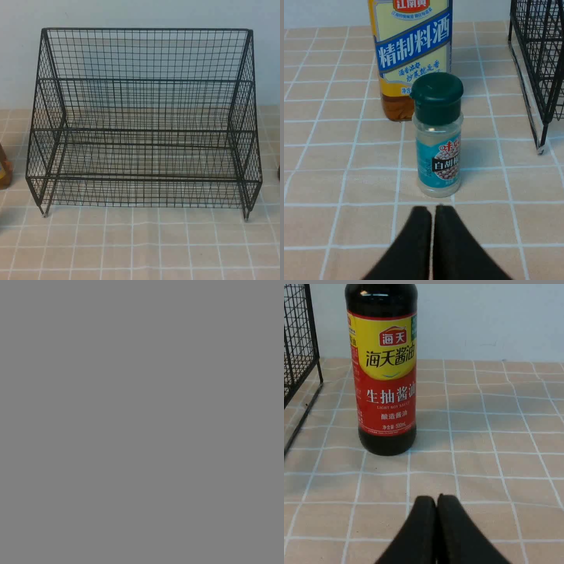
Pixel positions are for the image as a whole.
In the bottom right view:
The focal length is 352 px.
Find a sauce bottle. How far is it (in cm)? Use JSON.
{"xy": [384, 381], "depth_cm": 31.2}
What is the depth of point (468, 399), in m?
0.477
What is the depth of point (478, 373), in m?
0.537
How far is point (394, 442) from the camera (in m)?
0.362
